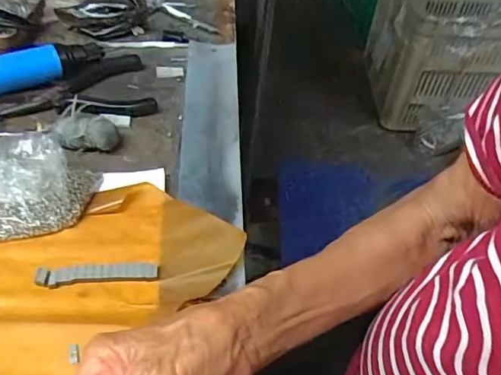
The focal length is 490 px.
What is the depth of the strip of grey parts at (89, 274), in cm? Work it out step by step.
Edges: (34, 278), (158, 270)
Physical span: about 8.8 cm
Apparent span = sqrt((158 - 34)^2 + (278 - 270)^2) = 124 px
Distance from the camera = focal length * physical span / apparent span = 490 * 8.8 / 124 = 34.8 cm
